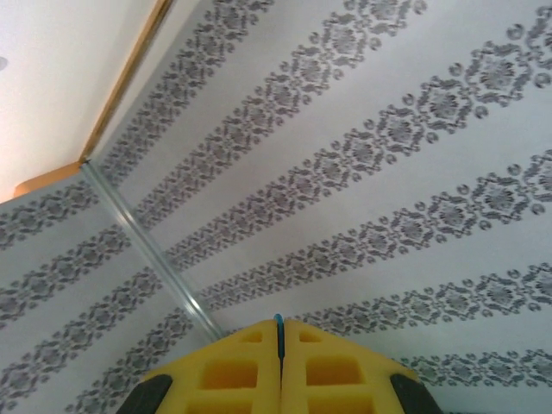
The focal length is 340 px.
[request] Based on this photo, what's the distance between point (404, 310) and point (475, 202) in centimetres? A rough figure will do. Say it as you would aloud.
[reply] twenty-three centimetres
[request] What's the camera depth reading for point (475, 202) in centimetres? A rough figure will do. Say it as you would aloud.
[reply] forty-three centimetres
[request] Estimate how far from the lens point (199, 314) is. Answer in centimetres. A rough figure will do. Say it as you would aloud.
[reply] ninety-one centimetres
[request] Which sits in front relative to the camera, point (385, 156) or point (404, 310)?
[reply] point (385, 156)
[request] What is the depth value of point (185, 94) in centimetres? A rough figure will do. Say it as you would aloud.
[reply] sixty-one centimetres
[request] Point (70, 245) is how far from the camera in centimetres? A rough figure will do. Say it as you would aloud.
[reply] seventy-eight centimetres
